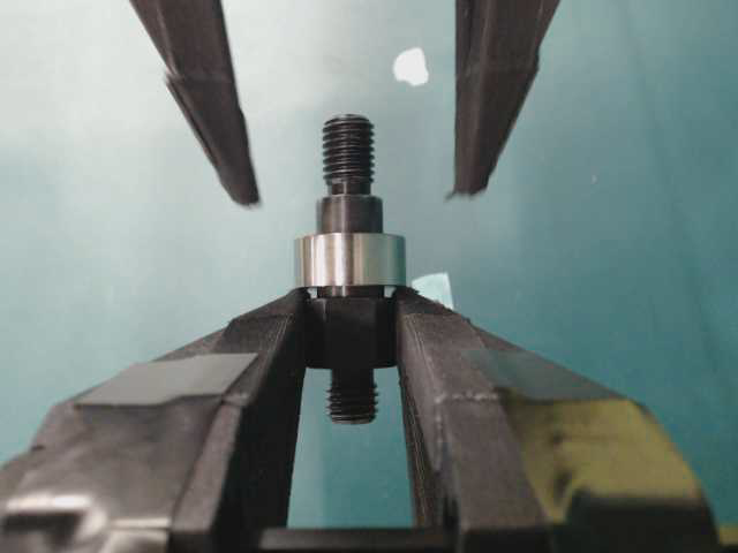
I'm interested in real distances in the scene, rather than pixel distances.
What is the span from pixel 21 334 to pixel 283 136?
4.27 inches

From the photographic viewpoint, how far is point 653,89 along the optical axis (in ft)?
0.836

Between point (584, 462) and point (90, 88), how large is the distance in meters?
0.259

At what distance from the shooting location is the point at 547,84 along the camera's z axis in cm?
25.7

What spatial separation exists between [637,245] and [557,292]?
3.0 centimetres

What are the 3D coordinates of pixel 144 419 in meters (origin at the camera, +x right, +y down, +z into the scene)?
(-0.021, 0.013, 0.073)

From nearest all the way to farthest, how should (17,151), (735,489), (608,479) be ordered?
(608,479) < (735,489) < (17,151)

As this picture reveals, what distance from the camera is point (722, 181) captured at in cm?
24.2

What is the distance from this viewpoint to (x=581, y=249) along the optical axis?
0.236m

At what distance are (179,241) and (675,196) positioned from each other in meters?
0.162

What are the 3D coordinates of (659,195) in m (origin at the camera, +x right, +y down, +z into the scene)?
(0.095, -0.030, 0.241)

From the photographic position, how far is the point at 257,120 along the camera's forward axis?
0.266 m

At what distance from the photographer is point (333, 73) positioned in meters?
0.267

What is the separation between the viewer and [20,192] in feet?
0.856

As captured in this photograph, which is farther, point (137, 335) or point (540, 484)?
point (137, 335)

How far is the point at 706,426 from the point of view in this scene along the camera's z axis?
0.210 metres

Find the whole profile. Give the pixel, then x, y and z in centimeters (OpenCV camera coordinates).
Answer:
(349, 277), at (-0.3, -0.2, 15.2)

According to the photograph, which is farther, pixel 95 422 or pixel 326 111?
pixel 326 111
